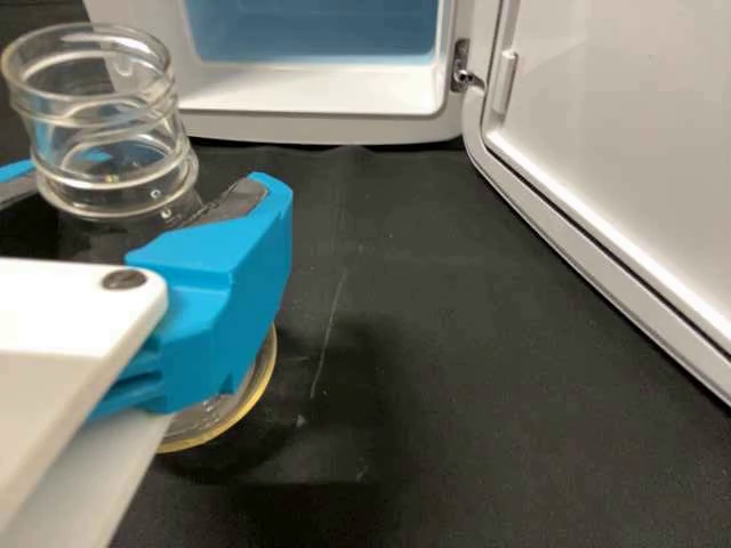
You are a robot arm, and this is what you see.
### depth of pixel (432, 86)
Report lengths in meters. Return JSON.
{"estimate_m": 0.383}

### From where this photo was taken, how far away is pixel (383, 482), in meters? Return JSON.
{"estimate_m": 0.198}

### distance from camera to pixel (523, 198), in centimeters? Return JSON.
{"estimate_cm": 29.8}

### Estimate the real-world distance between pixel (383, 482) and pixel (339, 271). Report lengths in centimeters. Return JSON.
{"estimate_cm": 12.3}

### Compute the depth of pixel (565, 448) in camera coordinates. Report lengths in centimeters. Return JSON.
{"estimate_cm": 20.5}

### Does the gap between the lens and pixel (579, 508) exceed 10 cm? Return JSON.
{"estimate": true}

